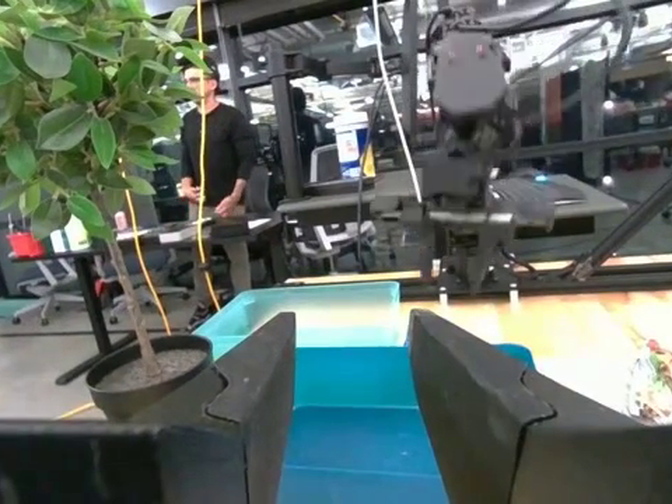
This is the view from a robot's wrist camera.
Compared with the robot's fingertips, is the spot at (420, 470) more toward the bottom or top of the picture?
The spot at (420, 470) is nearer the bottom of the picture than the robot's fingertips.
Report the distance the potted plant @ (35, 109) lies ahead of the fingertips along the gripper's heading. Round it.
Close to 22 centimetres.
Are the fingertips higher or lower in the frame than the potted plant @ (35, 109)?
The fingertips are lower in the frame.
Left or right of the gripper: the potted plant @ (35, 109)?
Left, that's it.
